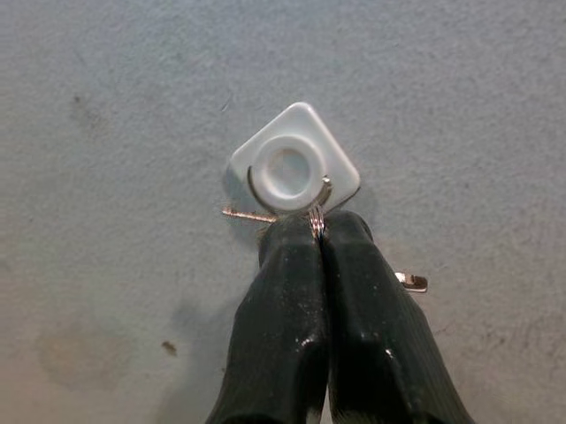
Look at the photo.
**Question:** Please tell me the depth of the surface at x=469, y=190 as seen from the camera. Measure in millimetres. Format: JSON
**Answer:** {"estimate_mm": 122}

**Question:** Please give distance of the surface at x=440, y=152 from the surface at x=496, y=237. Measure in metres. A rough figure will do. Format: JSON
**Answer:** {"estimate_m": 0.03}

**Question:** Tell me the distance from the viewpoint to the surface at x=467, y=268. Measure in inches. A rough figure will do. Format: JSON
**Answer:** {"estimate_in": 5}

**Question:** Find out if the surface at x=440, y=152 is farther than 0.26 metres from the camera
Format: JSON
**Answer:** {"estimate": false}

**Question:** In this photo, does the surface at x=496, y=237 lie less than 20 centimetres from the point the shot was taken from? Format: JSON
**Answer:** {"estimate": true}

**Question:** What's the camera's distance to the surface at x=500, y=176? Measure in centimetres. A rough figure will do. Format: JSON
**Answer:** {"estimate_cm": 12}

